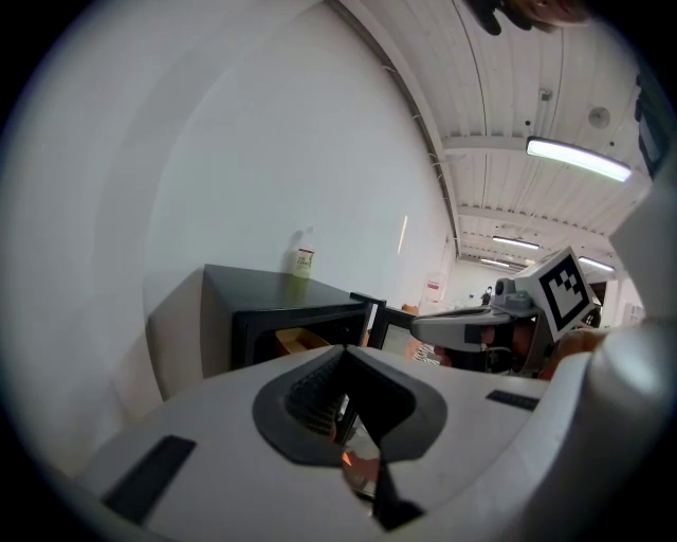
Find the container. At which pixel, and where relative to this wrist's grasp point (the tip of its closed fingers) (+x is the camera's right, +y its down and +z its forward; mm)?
(298,340), offset (-134, 158, 333)

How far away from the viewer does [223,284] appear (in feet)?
0.840

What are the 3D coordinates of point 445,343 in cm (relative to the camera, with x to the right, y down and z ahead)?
(10.9, 7.7, 14.0)

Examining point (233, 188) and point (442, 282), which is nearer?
point (233, 188)

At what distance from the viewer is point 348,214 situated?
0.790m

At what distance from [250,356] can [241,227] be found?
40.3cm

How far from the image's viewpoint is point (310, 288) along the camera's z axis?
438mm

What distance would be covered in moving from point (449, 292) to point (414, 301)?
3.836m

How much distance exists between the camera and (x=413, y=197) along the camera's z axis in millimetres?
1365

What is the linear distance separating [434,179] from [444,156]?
36.9 centimetres

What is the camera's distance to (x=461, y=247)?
14.724 feet

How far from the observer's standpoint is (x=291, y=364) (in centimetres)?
7.5

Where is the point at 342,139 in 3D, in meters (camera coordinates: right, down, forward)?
(0.005, -0.622, 0.639)

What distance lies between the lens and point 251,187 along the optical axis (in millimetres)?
433

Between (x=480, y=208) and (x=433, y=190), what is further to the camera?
(x=480, y=208)

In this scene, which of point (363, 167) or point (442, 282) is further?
point (442, 282)

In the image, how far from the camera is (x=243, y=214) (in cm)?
43.9

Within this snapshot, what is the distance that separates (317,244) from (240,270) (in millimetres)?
348
